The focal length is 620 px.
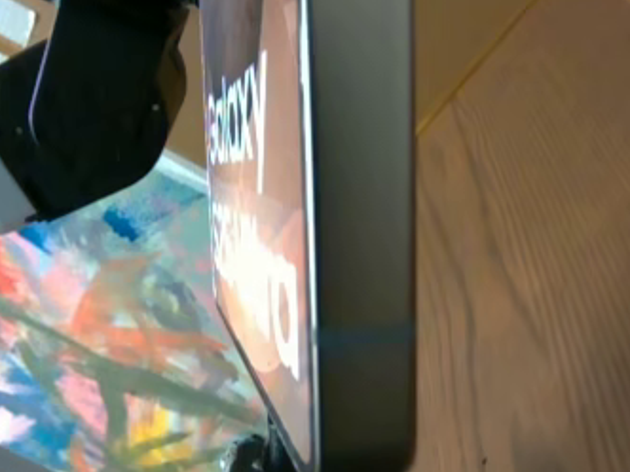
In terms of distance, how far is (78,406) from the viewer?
119.9 centimetres

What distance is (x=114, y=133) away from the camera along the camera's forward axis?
21.2 cm

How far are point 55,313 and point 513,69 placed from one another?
2.723ft

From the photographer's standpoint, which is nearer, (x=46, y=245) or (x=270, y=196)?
(x=270, y=196)

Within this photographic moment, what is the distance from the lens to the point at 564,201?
47.7 cm

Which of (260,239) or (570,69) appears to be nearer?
(260,239)

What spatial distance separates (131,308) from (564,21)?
0.772 m

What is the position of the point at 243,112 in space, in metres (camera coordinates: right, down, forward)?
(-0.008, -0.014, 0.072)

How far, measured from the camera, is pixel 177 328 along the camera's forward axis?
1.059 metres

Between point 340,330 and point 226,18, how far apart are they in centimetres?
5.2

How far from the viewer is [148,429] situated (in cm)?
122.5

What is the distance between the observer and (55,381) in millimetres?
1161

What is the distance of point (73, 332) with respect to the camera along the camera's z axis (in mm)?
1079

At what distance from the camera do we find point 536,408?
39.5 centimetres

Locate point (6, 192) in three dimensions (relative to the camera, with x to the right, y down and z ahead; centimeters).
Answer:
(-11.2, -1.6, 21.8)

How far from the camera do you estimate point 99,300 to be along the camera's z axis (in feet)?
3.382

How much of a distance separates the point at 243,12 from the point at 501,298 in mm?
446

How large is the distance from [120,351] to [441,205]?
706 millimetres

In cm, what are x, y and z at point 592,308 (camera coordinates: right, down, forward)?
(17.5, 4.6, 39.8)

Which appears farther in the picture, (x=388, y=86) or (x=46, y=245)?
(x=46, y=245)

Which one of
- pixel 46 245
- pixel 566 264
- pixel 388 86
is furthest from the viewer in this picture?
pixel 46 245

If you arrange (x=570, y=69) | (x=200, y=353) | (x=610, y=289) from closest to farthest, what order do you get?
(x=610, y=289) < (x=570, y=69) < (x=200, y=353)

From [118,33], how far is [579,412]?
1.048ft
